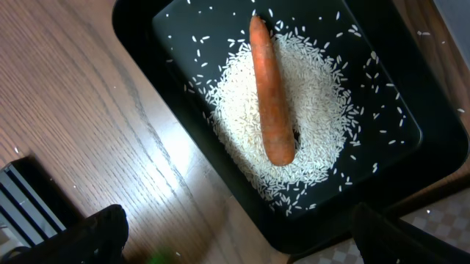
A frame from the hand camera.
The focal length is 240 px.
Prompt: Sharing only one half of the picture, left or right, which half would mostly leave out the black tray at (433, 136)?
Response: left

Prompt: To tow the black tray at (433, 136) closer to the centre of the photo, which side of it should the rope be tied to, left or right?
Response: left

